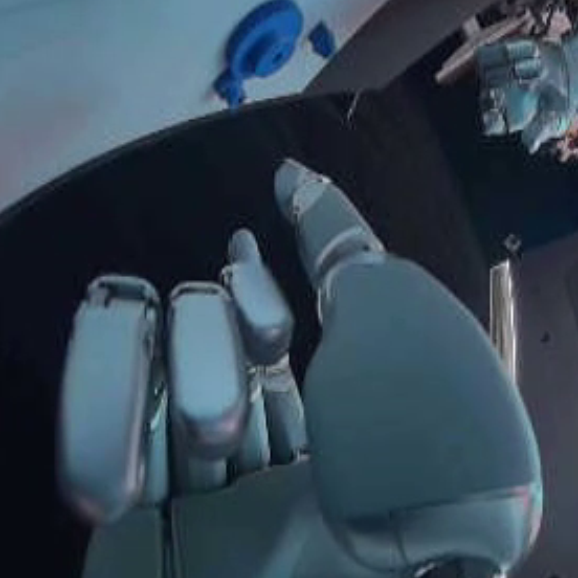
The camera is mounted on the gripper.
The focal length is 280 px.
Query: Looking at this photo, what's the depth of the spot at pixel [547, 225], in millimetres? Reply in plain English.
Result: From the lens, the spot at pixel [547, 225] is about 2093mm away.
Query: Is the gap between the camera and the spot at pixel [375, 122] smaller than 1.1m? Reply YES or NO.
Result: NO
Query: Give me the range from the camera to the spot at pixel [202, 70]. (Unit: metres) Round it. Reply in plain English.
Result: From the lens, the spot at pixel [202, 70] is about 0.17m away.
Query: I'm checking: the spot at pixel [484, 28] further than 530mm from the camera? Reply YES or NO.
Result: YES
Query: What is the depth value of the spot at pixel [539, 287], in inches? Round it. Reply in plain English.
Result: The spot at pixel [539, 287] is at a depth of 75in.
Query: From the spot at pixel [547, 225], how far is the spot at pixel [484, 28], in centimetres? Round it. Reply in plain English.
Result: The spot at pixel [547, 225] and the spot at pixel [484, 28] sit about 206cm from each other.
